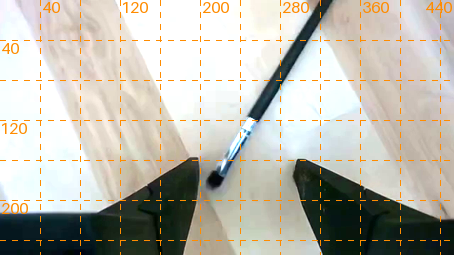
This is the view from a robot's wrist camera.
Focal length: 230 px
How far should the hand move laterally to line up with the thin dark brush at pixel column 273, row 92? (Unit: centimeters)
1.2 cm right
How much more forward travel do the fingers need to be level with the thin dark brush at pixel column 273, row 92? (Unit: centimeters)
1.7 cm
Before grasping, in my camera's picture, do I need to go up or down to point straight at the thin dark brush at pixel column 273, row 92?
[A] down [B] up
[B]
